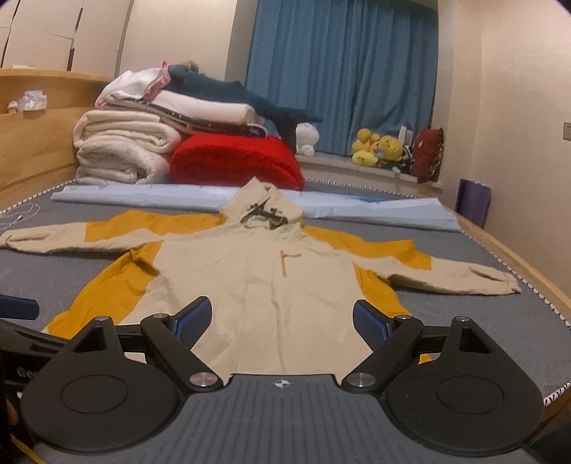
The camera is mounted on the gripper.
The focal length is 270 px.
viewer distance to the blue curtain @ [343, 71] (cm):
191.6
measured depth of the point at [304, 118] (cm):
115.8
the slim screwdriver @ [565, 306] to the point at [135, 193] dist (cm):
Not in view.
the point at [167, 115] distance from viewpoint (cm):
106.8
